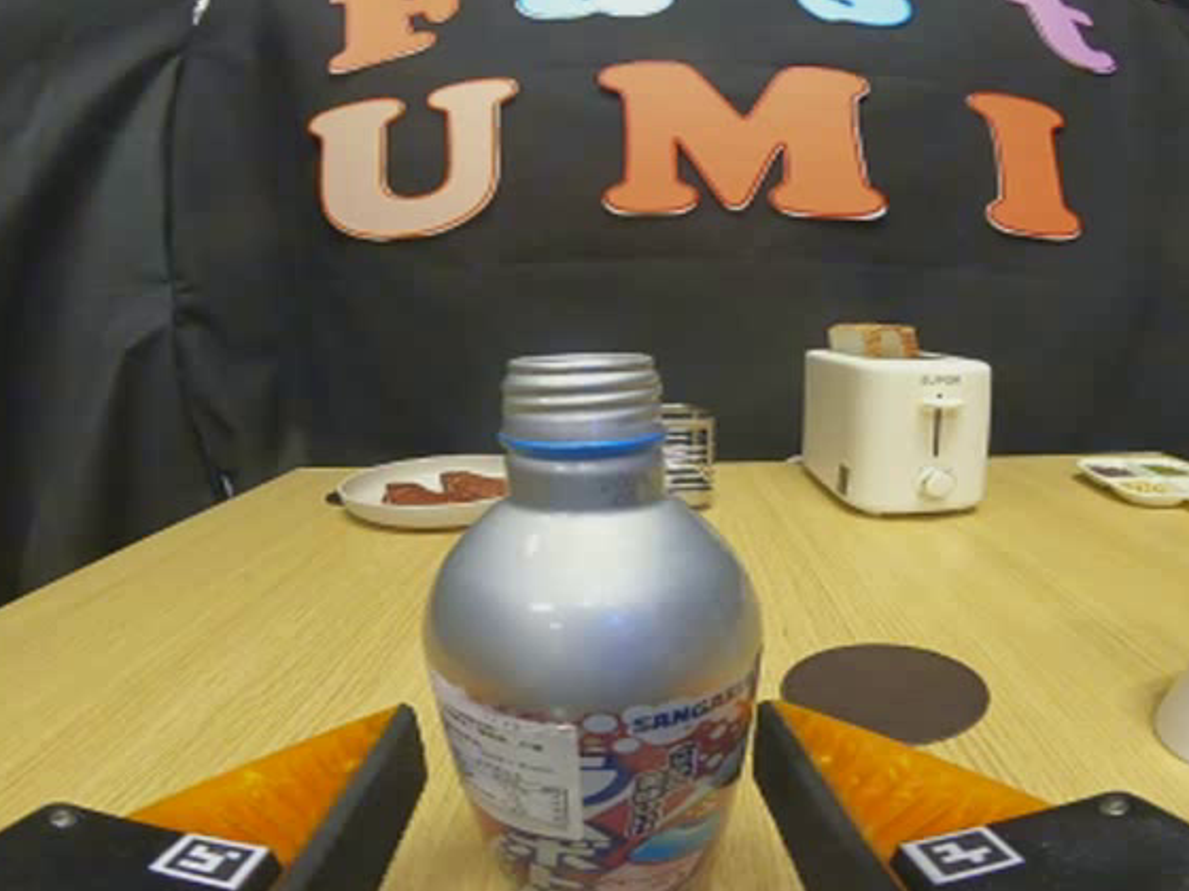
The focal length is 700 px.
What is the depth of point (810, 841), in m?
0.10
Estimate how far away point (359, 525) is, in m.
0.59
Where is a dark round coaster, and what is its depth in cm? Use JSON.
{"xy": [903, 690], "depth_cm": 28.4}
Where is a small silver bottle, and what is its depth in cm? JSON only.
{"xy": [593, 605], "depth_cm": 11.9}
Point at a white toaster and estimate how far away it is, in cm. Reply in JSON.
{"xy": [894, 410], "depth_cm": 49.6}
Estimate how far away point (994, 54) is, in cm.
61.3
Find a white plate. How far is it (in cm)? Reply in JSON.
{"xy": [440, 516], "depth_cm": 55.1}
